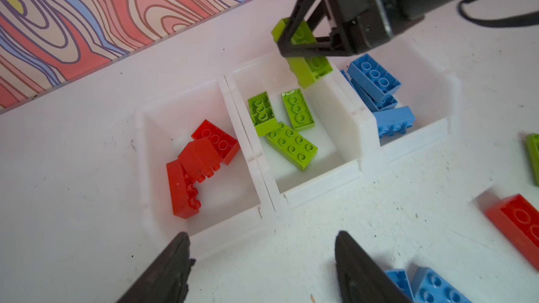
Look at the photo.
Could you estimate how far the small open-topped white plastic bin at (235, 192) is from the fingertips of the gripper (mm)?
About 199 millimetres from the small open-topped white plastic bin at (235, 192).
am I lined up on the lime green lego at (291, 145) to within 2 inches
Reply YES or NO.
NO
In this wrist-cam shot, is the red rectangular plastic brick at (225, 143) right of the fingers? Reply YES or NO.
NO
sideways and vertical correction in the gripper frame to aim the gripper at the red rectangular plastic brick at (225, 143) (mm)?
Aligning the claw with the red rectangular plastic brick at (225, 143) in the gripper frame takes 49 millimetres left and 73 millimetres down.
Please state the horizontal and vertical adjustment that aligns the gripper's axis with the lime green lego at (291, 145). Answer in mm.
In the gripper's frame, pointing the fingers straight at the lime green lego at (291, 145) calls for a shift of 41 millimetres right and 66 millimetres down.
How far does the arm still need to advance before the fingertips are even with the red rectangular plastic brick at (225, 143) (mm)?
Something like 197 millimetres.
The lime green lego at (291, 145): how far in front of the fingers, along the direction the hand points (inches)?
About 7.1 inches, forward only.
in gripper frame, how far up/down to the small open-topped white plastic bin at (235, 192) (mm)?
In the tool frame, the vertical correction needed to align with the small open-topped white plastic bin at (235, 192) is 119 millimetres down.
